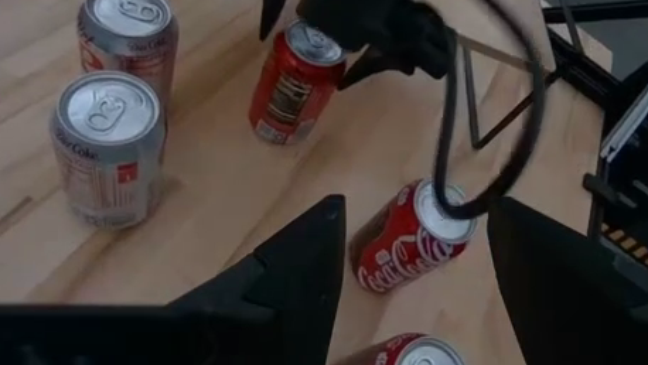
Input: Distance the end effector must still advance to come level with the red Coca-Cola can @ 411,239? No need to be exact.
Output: 19cm
